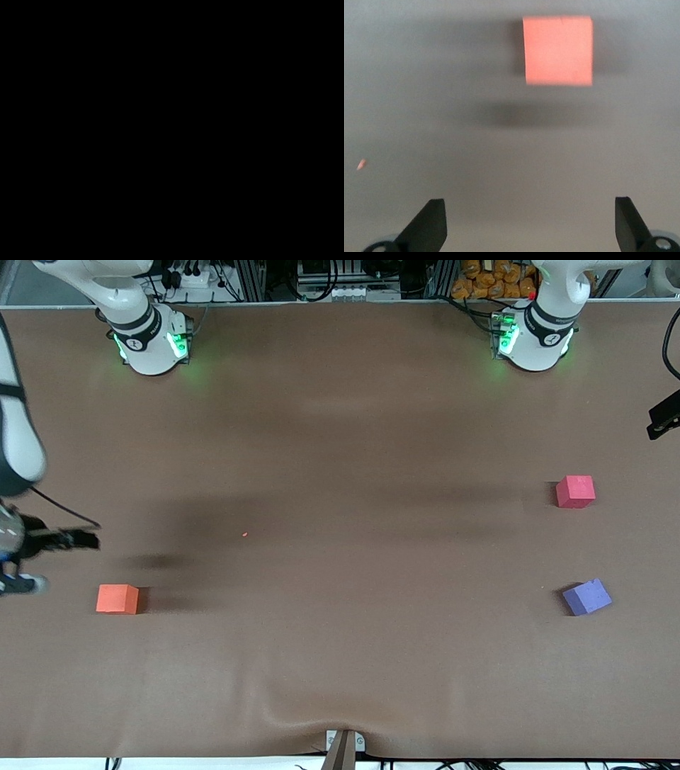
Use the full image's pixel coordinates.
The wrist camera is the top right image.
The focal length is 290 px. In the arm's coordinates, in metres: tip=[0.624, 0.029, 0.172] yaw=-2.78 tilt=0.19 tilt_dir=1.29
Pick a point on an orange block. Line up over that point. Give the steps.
Orange block: pixel (558, 51)
Going straight down, the gripper lands at: (557, 105)
Gap right in the picture ≈ 0.005 m
Gap up in the picture ≈ 0.071 m
Picture right, in the arm's axes = (cos(yaw), sin(yaw)) = (cos(-2.78), sin(-2.78)) = (-0.935, -0.354)
Picture up, in the arm's axes = (-sin(yaw), cos(yaw)) = (0.354, -0.935)
Move = gap right × picture right + gap up × picture up = 0.005 × (-0.935, -0.354) + 0.071 × (0.354, -0.935) = (0.020, -0.068) m
Target = tip + move = (0.624, 0.029) + (0.020, -0.068) = (0.644, -0.039) m
Length of the move = √(0.020² + (-0.068)²) = 0.071 m
Lined up before the move (within 0.02 m)? 0.071 ≥ 0.02, so no
